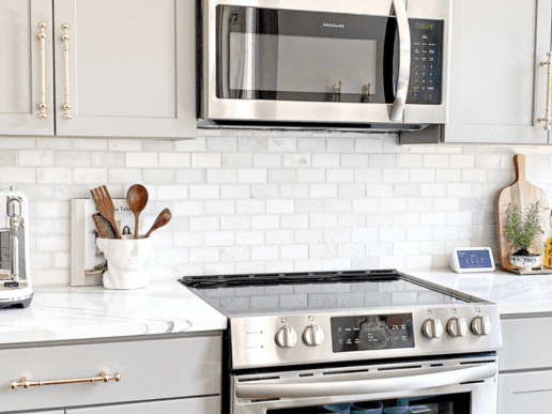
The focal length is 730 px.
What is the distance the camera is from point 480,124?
2512mm

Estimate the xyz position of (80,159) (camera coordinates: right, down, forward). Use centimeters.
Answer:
(-67, -16, 250)

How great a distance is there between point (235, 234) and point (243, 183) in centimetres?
19

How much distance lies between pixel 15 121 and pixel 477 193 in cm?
177

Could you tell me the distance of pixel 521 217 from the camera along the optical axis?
9.50ft

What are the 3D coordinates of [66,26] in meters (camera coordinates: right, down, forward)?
(-0.61, -0.53, 2.13)

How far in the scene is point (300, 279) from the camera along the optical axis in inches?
106

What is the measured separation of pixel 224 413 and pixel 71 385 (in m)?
0.42

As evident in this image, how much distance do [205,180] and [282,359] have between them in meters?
0.87

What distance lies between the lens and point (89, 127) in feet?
7.15

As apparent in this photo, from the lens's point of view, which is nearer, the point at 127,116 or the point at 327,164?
the point at 127,116

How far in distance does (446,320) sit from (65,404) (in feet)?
3.56

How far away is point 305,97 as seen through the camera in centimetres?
230

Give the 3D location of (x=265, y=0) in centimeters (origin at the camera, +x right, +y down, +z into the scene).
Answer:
(-3, -64, 224)

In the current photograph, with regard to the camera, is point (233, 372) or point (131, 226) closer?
point (233, 372)

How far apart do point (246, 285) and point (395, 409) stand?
2.39ft

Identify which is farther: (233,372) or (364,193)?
(364,193)

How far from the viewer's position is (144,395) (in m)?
1.94

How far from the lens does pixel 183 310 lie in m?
2.07

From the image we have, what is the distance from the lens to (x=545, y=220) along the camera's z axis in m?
2.94

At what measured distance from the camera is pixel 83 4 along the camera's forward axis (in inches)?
84.8
